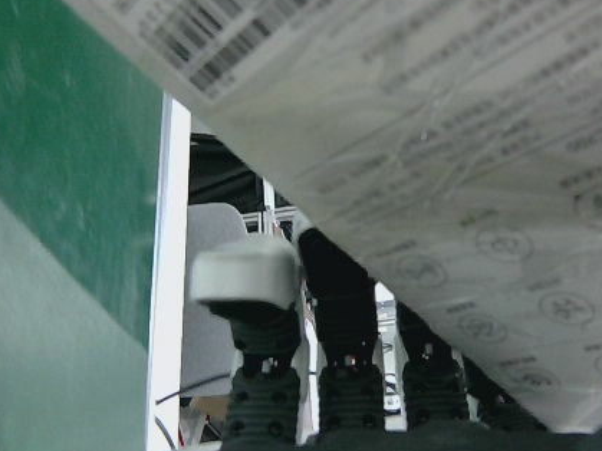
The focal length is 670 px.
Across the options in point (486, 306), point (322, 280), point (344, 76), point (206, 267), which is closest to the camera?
point (344, 76)

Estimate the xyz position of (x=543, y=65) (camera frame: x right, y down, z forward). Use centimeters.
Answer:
(3.2, -2.1, 8.6)

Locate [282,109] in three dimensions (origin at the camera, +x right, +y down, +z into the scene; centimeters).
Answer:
(-0.3, -1.8, 10.2)

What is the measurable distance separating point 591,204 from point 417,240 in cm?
2.8

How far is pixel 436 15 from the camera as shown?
0.284ft

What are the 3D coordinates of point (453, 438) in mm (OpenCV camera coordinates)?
(22, 31, 95)

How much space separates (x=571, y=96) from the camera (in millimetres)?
88

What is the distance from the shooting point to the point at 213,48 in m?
0.098

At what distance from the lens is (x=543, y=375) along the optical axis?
12.3cm

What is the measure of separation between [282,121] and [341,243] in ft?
0.082

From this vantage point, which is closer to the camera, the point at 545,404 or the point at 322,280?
the point at 545,404

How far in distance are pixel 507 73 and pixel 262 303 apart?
74mm

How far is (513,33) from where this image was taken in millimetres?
85

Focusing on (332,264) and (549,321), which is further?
(332,264)

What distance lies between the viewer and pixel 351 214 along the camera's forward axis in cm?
11.2

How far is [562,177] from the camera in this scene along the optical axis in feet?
0.318

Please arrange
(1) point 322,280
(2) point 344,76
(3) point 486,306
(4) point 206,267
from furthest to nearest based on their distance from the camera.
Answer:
(1) point 322,280 → (4) point 206,267 → (3) point 486,306 → (2) point 344,76

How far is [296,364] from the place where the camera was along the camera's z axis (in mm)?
165

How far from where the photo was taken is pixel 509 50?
8.7 centimetres

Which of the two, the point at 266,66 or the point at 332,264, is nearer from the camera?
the point at 266,66

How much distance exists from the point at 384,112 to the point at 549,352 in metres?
0.056
